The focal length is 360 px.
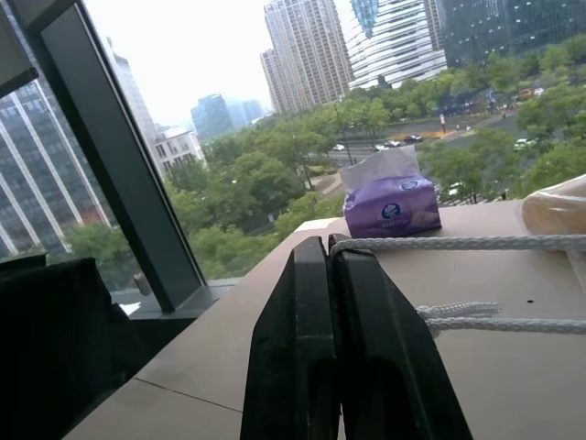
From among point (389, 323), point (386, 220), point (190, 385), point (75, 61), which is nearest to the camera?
point (389, 323)

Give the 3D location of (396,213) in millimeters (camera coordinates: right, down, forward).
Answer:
(149, -13, 515)

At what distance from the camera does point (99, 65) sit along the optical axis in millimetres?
937

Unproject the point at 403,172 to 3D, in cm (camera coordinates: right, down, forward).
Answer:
(16.4, -7.3, 53.3)

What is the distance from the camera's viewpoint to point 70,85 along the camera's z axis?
894 millimetres

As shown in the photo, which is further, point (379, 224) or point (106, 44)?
point (106, 44)

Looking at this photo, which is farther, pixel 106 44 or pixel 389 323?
pixel 106 44

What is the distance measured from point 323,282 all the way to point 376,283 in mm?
11

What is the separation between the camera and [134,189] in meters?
1.035

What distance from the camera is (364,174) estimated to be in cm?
55.7

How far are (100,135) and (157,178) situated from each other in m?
0.201

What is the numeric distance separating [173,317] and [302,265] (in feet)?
3.556

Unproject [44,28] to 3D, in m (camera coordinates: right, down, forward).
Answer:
(-0.592, -0.462, 0.850)

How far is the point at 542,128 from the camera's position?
2.308 feet

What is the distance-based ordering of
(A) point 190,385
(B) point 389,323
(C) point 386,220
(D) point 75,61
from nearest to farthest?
(B) point 389,323
(A) point 190,385
(C) point 386,220
(D) point 75,61

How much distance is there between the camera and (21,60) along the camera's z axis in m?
0.867

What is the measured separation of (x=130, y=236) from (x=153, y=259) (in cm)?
9.6

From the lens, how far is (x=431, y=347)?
6.3 centimetres

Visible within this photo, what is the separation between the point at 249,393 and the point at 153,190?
1.119 m

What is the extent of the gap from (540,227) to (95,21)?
1.063m

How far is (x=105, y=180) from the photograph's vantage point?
98.3cm

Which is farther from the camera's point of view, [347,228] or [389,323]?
[347,228]

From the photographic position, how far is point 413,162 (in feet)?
1.765
